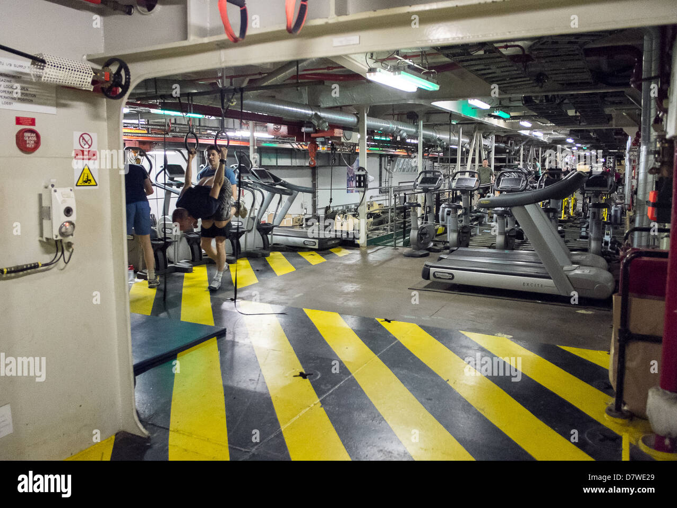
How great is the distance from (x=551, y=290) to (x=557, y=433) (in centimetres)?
348

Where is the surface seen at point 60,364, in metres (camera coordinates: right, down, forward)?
(-1.61, 0.64, 2.73)

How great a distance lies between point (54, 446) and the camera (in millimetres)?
2718

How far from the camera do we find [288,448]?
9.46 feet

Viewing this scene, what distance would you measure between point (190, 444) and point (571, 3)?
10.2ft

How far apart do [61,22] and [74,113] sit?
0.49 meters

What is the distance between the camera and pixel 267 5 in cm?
255

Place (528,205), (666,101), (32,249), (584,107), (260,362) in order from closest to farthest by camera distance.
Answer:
(32,249) < (666,101) < (260,362) < (528,205) < (584,107)

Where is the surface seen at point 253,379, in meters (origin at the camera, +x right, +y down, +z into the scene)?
(-0.70, 1.03, 3.89)

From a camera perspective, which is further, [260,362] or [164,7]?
[260,362]

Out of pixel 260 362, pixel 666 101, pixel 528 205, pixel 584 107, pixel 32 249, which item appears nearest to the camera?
pixel 32 249

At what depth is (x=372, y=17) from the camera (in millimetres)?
2269

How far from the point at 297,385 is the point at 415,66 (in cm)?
457

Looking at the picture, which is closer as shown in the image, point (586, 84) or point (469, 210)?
point (586, 84)

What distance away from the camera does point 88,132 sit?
280cm

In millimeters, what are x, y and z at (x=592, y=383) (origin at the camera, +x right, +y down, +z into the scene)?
(2007, 1027, 3756)

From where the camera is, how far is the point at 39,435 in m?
2.64

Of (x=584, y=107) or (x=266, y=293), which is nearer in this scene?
(x=266, y=293)

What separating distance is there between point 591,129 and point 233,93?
491 inches

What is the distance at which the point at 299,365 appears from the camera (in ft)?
13.7

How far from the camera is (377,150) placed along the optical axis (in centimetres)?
1893

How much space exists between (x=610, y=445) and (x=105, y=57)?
3.80 metres

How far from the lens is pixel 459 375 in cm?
394
